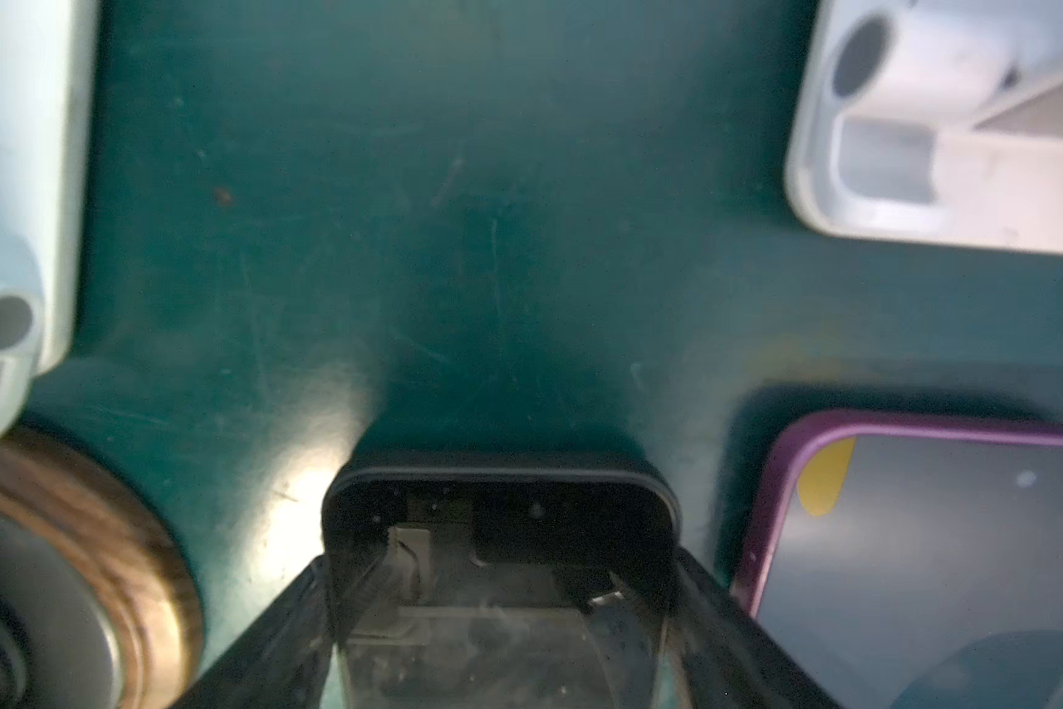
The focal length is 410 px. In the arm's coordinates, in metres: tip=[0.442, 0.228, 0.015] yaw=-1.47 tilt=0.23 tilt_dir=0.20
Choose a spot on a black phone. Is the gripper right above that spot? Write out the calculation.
Black phone: at (501, 541)
Spot straight below the gripper: (484, 577)
Error right in the picture ~ 0.003 m
Error up in the picture ~ 0.015 m
Picture right, in the arm's axes = (cos(yaw), sin(yaw)) = (cos(-1.47), sin(-1.47)) = (0.101, -0.995)
Picture up, in the arm's axes = (-sin(yaw), cos(yaw)) = (0.995, 0.101)
Move = error right * picture right + error up * picture up = 0.003 * (0.101, -0.995) + 0.015 * (0.995, 0.101) = (0.015, -0.001) m
New position = tip + move = (0.442, 0.228) + (0.015, -0.001) = (0.457, 0.227) m
Distance to move = sqrt(0.015**2 + (-0.001)**2) = 0.015 m
Lined up (within 0.02 m)? 0.015 < 0.02, so yes
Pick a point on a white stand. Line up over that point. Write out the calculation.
White stand: at (948, 160)
Spot straight below the gripper: (484, 577)
Error right in the picture ~ 0.070 m
Error up in the picture ~ 0.080 m
Picture right, in the arm's axes = (cos(yaw), sin(yaw)) = (cos(-1.47), sin(-1.47)) = (0.101, -0.995)
Picture up, in the arm's axes = (-sin(yaw), cos(yaw)) = (0.995, 0.101)
Move = error right * picture right + error up * picture up = 0.070 * (0.101, -0.995) + 0.080 * (0.995, 0.101) = (0.087, -0.062) m
New position = tip + move = (0.442, 0.228) + (0.087, -0.062) = (0.529, 0.166) m
Distance to move = sqrt(0.087**2 + (-0.062)**2) = 0.107 m
Lined up to begin with (within 0.02 m)? 0.107 >= 0.02, so no
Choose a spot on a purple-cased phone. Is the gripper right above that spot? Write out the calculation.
Purple-cased phone: at (918, 574)
Spot straight below the gripper: (484, 577)
Error right in the picture ~ 0.099 m
Error up in the picture ~ 0.000 m
Picture right, in the arm's axes = (cos(yaw), sin(yaw)) = (cos(-1.47), sin(-1.47)) = (0.101, -0.995)
Picture up, in the arm's axes = (-sin(yaw), cos(yaw)) = (0.995, 0.101)
Move = error right * picture right + error up * picture up = 0.099 * (0.101, -0.995) + 0.000 * (0.995, 0.101) = (0.010, -0.099) m
New position = tip + move = (0.442, 0.228) + (0.010, -0.099) = (0.452, 0.129) m
Distance to move = sqrt(0.010**2 + (-0.099)**2) = 0.100 m
Lined up (within 0.02 m)? 0.100 >= 0.02, so no
